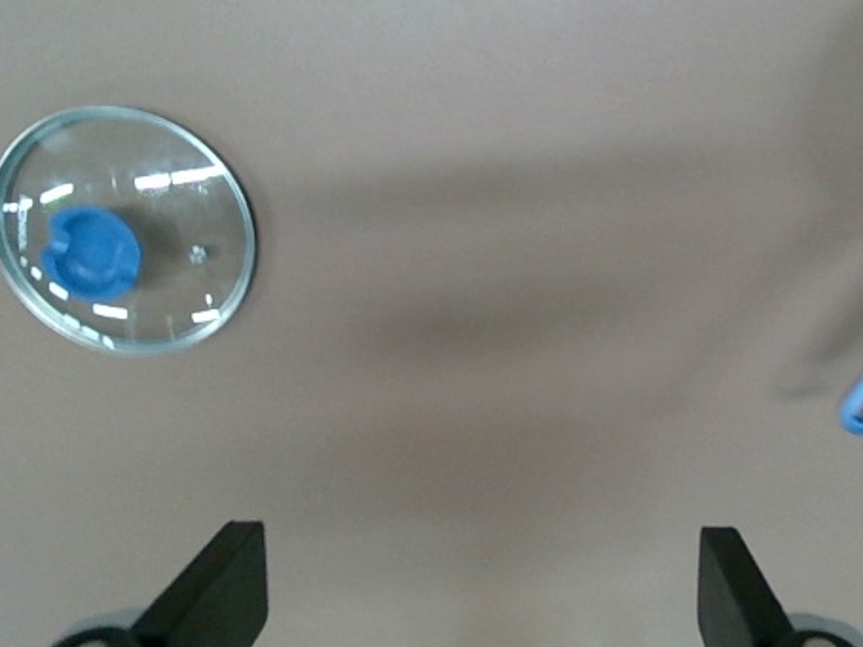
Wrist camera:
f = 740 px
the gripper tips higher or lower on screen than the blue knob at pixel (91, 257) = lower
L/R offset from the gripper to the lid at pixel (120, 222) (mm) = left: 242
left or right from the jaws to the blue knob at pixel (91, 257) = left
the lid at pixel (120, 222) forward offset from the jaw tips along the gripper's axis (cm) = 28.7
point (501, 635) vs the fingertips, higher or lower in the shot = lower
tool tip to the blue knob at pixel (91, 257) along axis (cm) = 29.2
